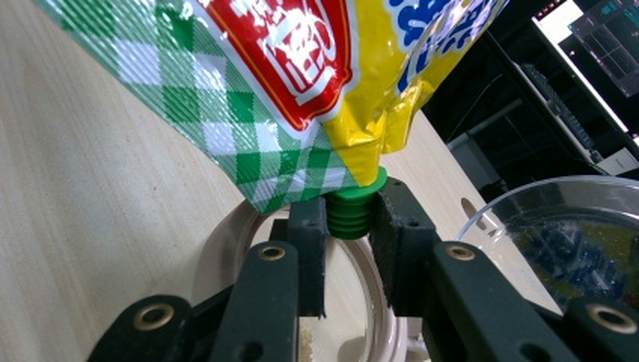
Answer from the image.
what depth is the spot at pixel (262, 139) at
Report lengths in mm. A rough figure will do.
In camera coordinates, the spot at pixel (262, 139) has a depth of 71mm.
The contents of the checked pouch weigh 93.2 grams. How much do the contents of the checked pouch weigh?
The contents of the checked pouch weigh 93.2 grams.
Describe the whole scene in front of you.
Two dark gripper fingers grasp the green spout of a shiny pouch with a green and white checked pattern, a red label and a yellow section. Below it is a round, light-coloured container on a pale wood-look table, with a clear round container to the right. A lit screen and a dark keyboard can be seen in the upper right background.
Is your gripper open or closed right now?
It is closed around the green neck of the pouch.
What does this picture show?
A dark gripper holds a colourful plastic pouch by its green spout over a round, light-coloured container on a pale tabletop.
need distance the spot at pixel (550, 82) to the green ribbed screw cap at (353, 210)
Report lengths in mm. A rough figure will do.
Between the spot at pixel (550, 82) and the green ribbed screw cap at (353, 210), the distance is 1539mm.
